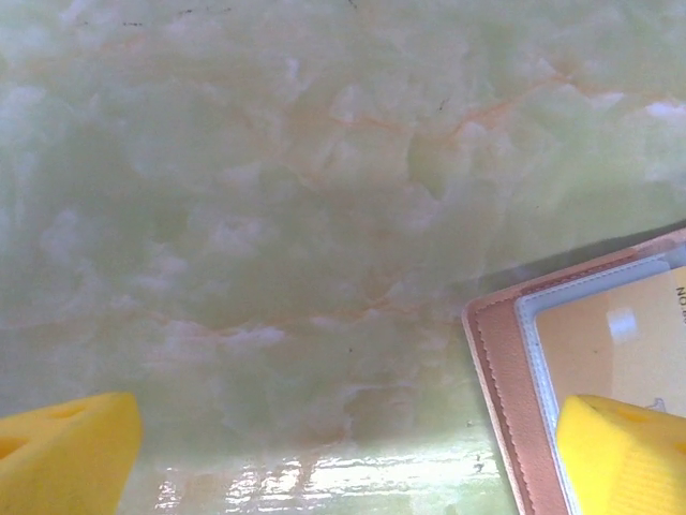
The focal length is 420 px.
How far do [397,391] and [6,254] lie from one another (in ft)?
0.40

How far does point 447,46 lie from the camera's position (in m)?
0.13

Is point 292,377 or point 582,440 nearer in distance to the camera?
point 582,440

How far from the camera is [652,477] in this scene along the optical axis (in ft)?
0.22

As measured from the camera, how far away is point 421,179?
0.431 ft

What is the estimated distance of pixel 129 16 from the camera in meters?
0.13

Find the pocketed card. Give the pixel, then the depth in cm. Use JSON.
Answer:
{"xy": [611, 343], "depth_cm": 12.5}

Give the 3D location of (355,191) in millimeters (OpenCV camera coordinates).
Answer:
(4, -20, 130)

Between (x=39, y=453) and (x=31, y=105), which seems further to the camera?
(x=31, y=105)

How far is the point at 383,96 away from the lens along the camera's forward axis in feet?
0.43

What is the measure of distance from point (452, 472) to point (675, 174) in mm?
121

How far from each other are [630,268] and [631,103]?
5.6 centimetres

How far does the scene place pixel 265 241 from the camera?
0.417 feet

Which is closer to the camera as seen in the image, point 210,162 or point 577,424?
point 577,424

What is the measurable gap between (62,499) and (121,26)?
0.411 feet

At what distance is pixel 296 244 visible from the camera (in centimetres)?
12.8

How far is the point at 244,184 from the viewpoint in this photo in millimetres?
127

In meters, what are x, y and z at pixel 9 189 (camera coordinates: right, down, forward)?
(-0.098, -0.020, 0.122)
